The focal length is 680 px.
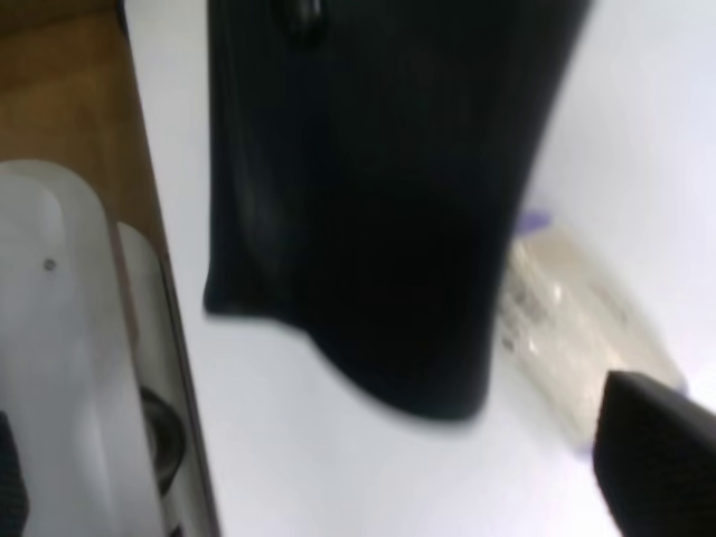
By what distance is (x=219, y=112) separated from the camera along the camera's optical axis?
38.3 cm

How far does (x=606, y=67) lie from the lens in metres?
0.38

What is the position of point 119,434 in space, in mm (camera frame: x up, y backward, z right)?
(-117, -532, -189)

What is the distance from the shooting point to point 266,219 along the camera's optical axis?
1.219ft

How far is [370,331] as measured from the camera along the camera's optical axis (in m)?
0.36

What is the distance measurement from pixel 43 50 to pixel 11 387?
2.885 feet

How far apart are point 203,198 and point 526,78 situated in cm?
19.0

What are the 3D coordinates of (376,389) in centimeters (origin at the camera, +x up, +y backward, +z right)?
(-5.6, -35.6, 0.6)

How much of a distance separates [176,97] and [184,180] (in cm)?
4.8

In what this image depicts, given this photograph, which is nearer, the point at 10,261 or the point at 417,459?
the point at 417,459

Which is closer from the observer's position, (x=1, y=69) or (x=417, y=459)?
(x=417, y=459)

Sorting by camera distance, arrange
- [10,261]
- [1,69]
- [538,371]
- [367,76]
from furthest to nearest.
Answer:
[1,69]
[10,261]
[367,76]
[538,371]

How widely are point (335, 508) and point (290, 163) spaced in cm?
18.3

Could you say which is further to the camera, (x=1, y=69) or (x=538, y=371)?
(x=1, y=69)

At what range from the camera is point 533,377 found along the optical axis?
0.32 m

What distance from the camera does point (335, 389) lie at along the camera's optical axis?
0.36 m

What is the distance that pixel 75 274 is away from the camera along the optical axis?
1.810 ft

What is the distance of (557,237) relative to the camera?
320 millimetres

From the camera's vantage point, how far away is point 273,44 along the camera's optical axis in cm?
38.6

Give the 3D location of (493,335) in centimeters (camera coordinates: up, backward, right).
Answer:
(-2.6, -34.6, 6.5)

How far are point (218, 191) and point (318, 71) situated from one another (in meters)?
0.09

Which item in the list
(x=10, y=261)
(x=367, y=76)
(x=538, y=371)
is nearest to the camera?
(x=538, y=371)

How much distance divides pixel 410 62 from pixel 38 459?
0.39 m
